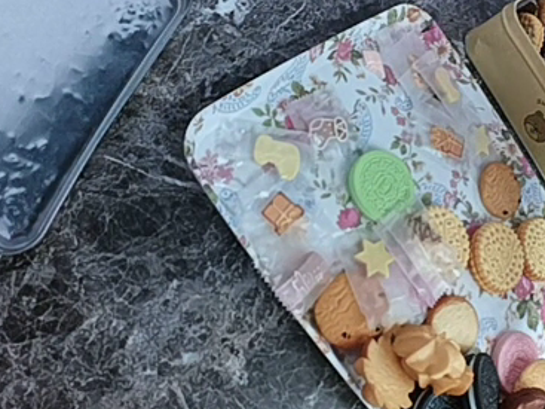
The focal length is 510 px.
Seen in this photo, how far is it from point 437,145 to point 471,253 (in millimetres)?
76

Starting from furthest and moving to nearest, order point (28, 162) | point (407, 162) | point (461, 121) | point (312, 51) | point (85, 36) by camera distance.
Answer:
point (461, 121)
point (407, 162)
point (312, 51)
point (85, 36)
point (28, 162)

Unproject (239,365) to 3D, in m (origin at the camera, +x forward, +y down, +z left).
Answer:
(0.252, 0.081, 0.018)

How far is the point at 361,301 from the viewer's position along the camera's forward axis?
0.268 m

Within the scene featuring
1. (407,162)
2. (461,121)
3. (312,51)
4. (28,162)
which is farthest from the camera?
(461,121)

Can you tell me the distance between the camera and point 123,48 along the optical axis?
0.860 ft

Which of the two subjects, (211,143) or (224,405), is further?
(211,143)

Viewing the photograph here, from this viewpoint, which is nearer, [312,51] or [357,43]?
[312,51]

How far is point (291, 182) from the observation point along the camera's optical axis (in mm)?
280

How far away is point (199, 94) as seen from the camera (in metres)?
0.276

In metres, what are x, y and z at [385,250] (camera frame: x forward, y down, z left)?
(0.283, 0.026, -0.064)

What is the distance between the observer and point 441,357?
25.1 centimetres

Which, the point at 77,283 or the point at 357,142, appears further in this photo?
the point at 357,142

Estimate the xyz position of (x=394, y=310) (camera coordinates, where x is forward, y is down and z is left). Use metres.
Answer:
(0.278, 0.060, -0.068)

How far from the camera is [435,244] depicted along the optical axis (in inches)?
11.38

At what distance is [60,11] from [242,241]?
0.527 ft

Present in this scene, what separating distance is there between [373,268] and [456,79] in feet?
0.514

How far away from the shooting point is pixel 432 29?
0.337m

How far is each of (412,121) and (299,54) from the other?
0.298ft

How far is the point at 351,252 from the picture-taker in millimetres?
280

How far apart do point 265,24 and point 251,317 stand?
0.174 meters

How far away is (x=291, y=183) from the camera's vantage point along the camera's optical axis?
0.917ft

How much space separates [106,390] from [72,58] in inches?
6.58
